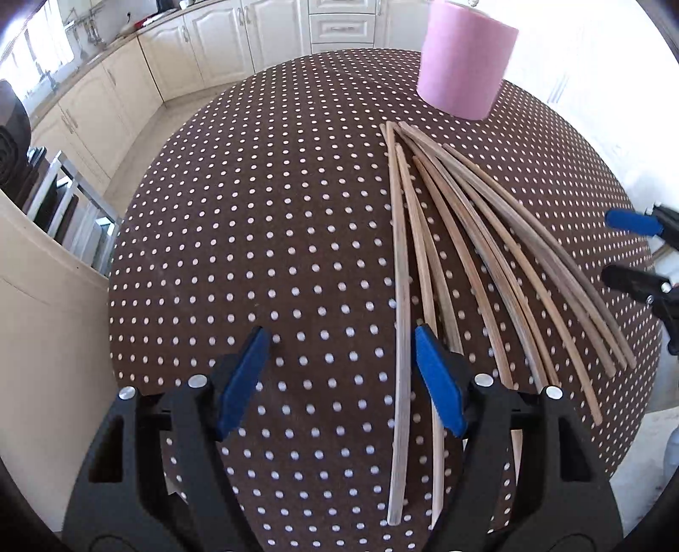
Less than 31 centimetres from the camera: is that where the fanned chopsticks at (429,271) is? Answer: Yes.
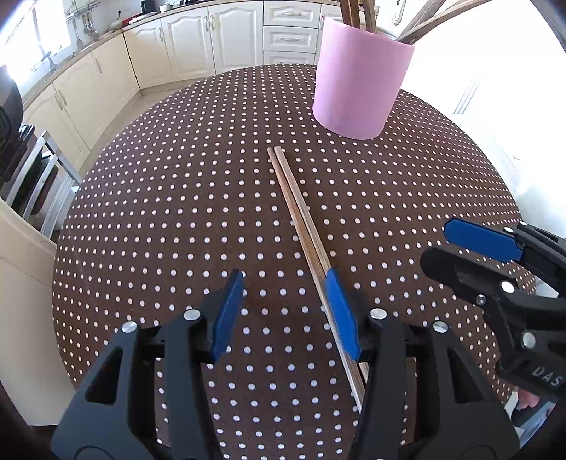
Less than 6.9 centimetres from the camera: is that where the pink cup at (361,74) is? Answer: No.
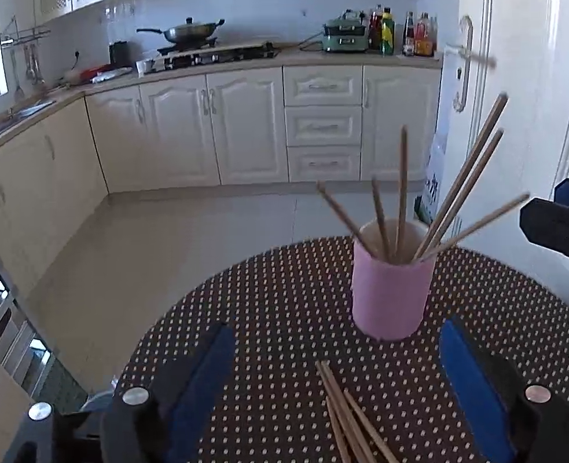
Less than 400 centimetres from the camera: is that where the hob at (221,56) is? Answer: Yes.
